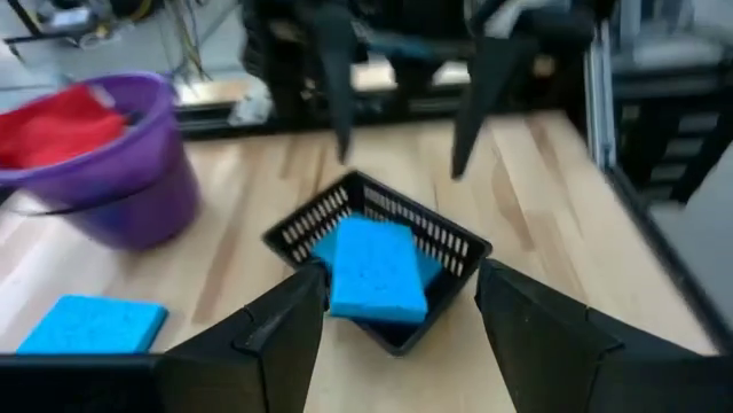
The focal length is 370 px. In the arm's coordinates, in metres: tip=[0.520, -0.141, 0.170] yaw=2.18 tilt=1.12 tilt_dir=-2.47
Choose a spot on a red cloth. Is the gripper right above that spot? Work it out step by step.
Red cloth: at (64, 125)
Where the gripper would land: below the image
Gap right in the image ≈ -0.289 m
Gap up in the image ≈ 0.215 m
Image right, in the arm's axes = (cos(yaw), sin(yaw)) = (cos(2.18), sin(2.18)) = (-0.572, 0.820)
Image up, in the arm's axes = (-sin(yaw), cos(yaw)) = (-0.820, -0.572)
Move = gap right · image right + gap up · image up = -0.289 · (-0.572, 0.820) + 0.215 · (-0.820, -0.572) = (-0.011, -0.360) m
Target = tip + move = (0.520, -0.141) + (-0.011, -0.360) = (0.509, -0.501) m
Distance to move = √((-0.011)² + (-0.360)²) = 0.360 m
Lined up (within 0.02 m)? 0.360 ≥ 0.02, so no
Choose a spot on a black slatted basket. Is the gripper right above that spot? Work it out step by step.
Black slatted basket: at (357, 194)
Where the gripper would land: below the image
Gap right in the image ≈ -0.038 m
Gap up in the image ≈ 0.188 m
Image right, in the arm's axes = (cos(yaw), sin(yaw)) = (cos(2.18), sin(2.18)) = (-0.572, 0.820)
Image up, in the arm's axes = (-sin(yaw), cos(yaw)) = (-0.820, -0.572)
Move = gap right · image right + gap up · image up = -0.038 · (-0.572, 0.820) + 0.188 · (-0.820, -0.572) = (-0.132, -0.139) m
Target = tip + move = (0.520, -0.141) + (-0.132, -0.139) = (0.388, -0.280) m
Distance to move = √((-0.132)² + (-0.139)²) = 0.192 m
Lined up (within 0.02 m)? 0.192 ≥ 0.02, so no
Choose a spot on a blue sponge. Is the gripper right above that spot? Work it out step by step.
Blue sponge: at (89, 325)
Where the gripper would land: below the image
Gap right in the image ≈ -0.265 m
Gap up in the image ≈ 0.080 m
Image right, in the arm's axes = (cos(yaw), sin(yaw)) = (cos(2.18), sin(2.18)) = (-0.572, 0.820)
Image up, in the arm's axes = (-sin(yaw), cos(yaw)) = (-0.820, -0.572)
Move = gap right · image right + gap up · image up = -0.265 · (-0.572, 0.820) + 0.080 · (-0.820, -0.572) = (0.086, -0.263) m
Target = tip + move = (0.520, -0.141) + (0.086, -0.263) = (0.606, -0.404) m
Distance to move = √(0.086² + (-0.263)²) = 0.277 m
Lined up (within 0.02 m)? 0.277 ≥ 0.02, so no
